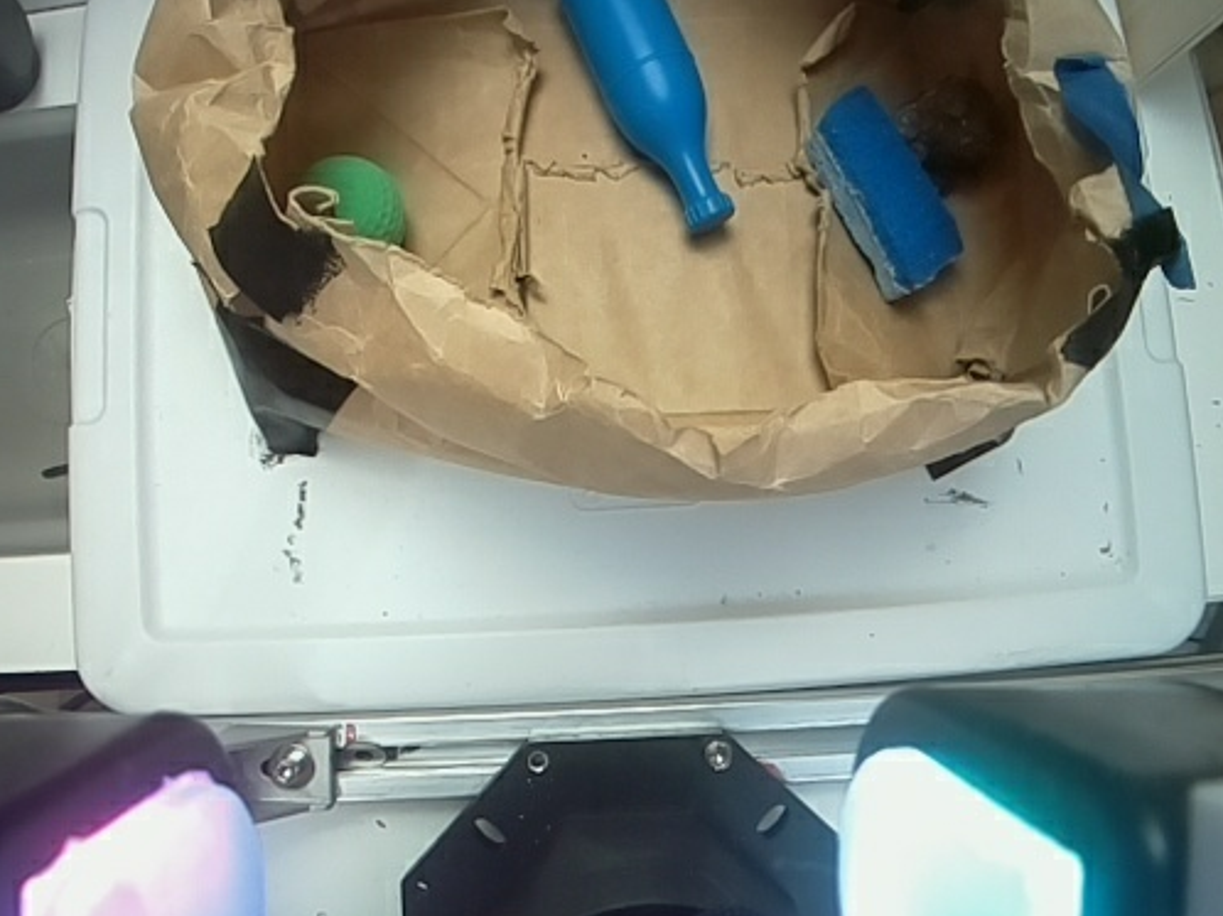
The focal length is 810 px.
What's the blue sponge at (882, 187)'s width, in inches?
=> 1.2 in
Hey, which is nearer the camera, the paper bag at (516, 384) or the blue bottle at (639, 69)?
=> the paper bag
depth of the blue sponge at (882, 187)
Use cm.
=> 26.5 cm
